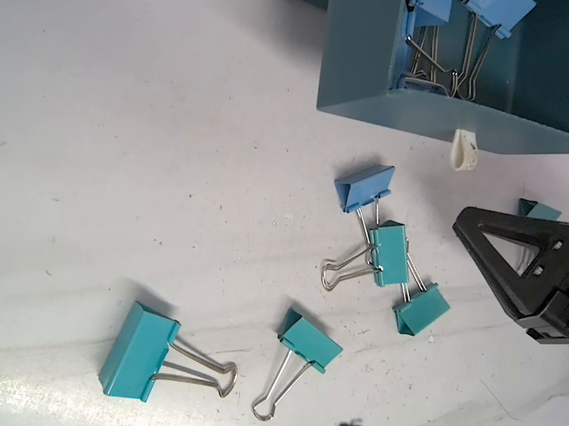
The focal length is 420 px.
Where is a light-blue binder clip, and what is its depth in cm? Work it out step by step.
Location: (304, 339)
Edges: (252, 409), (317, 328)
Apparent size = sqrt((317 - 252)**2 + (409 - 328)**2) = 104 px
True size ~ 7.8 cm
Distance = focal length * true size / apparent size = 420 * 7.8 / 104 = 31.5 cm
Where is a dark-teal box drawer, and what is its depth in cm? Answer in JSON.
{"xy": [535, 107], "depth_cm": 30.6}
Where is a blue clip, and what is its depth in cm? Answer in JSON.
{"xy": [498, 1], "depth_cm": 28.8}
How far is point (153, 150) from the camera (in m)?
0.278
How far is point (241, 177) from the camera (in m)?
0.309
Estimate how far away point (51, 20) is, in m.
0.247
